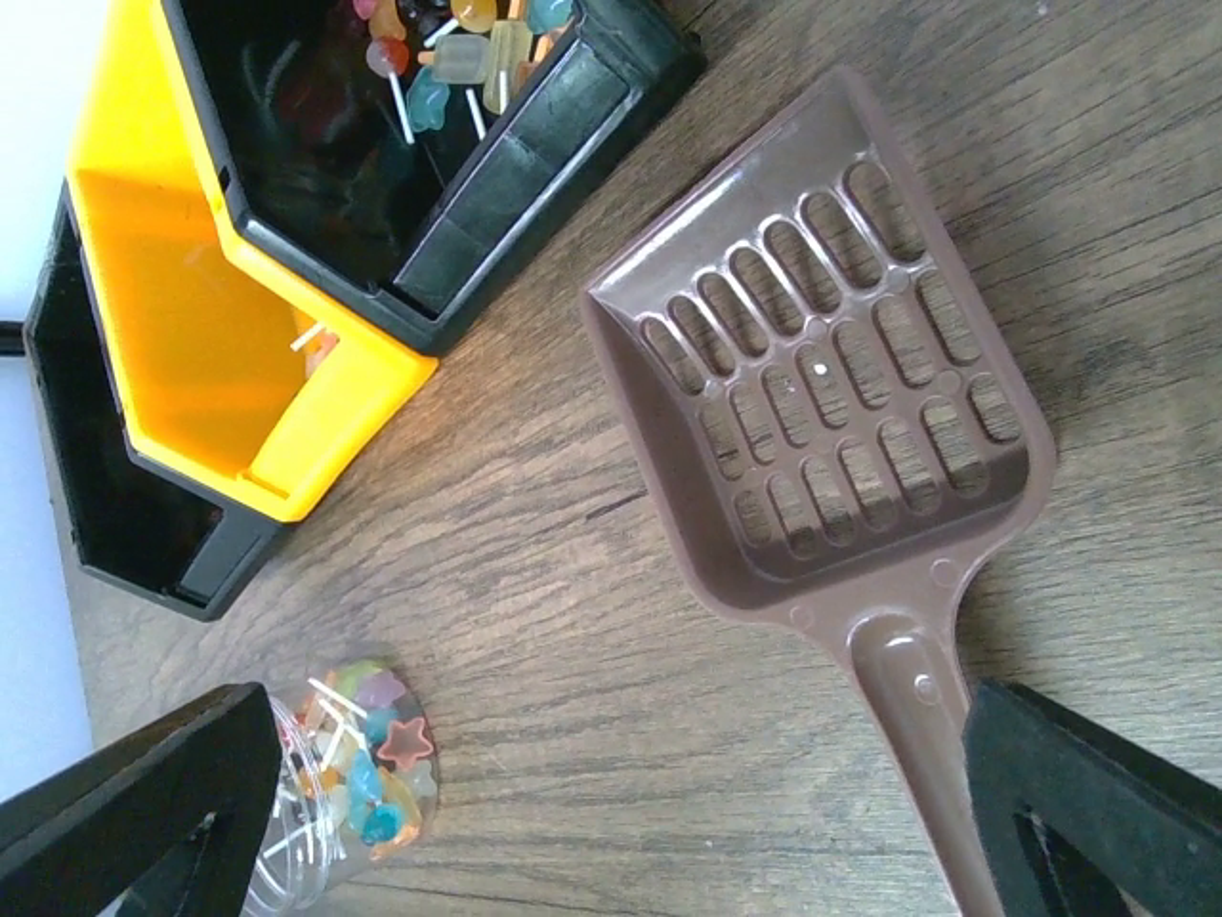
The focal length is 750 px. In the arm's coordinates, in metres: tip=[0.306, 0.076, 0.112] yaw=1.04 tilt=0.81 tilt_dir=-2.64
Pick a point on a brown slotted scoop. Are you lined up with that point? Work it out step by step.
Brown slotted scoop: pixel (831, 383)
Spot straight below the gripper: (871, 611)
Gap right in the picture ≈ -0.020 m
Gap up in the picture ≈ 0.048 m
Picture right, in the arm's axes = (cos(yaw), sin(yaw)) = (cos(1.04), sin(1.04)) = (0.506, 0.862)
Picture up, in the arm's axes = (-sin(yaw), cos(yaw)) = (-0.862, 0.506)
Move = gap right * picture right + gap up * picture up = -0.020 * (0.506, 0.862) + 0.048 * (-0.862, 0.506) = (-0.051, 0.007) m
Target = tip + move = (0.306, 0.076) + (-0.051, 0.007) = (0.255, 0.083) m
Length of the move = sqrt((-0.051)^2 + 0.007^2) = 0.051 m
Lined up (within 0.02 m)? 0.051 >= 0.02, so no
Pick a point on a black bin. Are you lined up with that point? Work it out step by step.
Black bin: pixel (516, 163)
Spot straight below the gripper: (871, 611)
Gap right in the picture ≈ -0.085 m
Gap up in the picture ≈ 0.103 m
Picture right, in the arm's axes = (cos(yaw), sin(yaw)) = (cos(1.04), sin(1.04)) = (0.506, 0.862)
Picture up, in the arm's axes = (-sin(yaw), cos(yaw)) = (-0.862, 0.506)
Move = gap right * picture right + gap up * picture up = -0.085 * (0.506, 0.862) + 0.103 * (-0.862, 0.506) = (-0.132, -0.021) m
Target = tip + move = (0.306, 0.076) + (-0.132, -0.021) = (0.174, 0.055) m
Length of the move = sqrt((-0.132)^2 + (-0.021)^2) = 0.134 m
Lined up (within 0.02 m)? 0.134 >= 0.02, so no
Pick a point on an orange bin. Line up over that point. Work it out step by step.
Orange bin: pixel (210, 306)
Spot straight below the gripper: (871, 611)
Gap right in the picture ≈ -0.282 m
Gap up in the picture ≈ 0.086 m
Picture right, in the arm's axes = (cos(yaw), sin(yaw)) = (cos(1.04), sin(1.04)) = (0.506, 0.862)
Picture up, in the arm's axes = (-sin(yaw), cos(yaw)) = (-0.862, 0.506)
Move = gap right * picture right + gap up * picture up = -0.282 * (0.506, 0.862) + 0.086 * (-0.862, 0.506) = (-0.217, -0.200) m
Target = tip + move = (0.306, 0.076) + (-0.217, -0.200) = (0.089, -0.124) m
Length of the move = sqrt((-0.217)^2 + (-0.200)^2) = 0.295 m
Lined up before the move (within 0.02 m)? 0.295 >= 0.02, so no
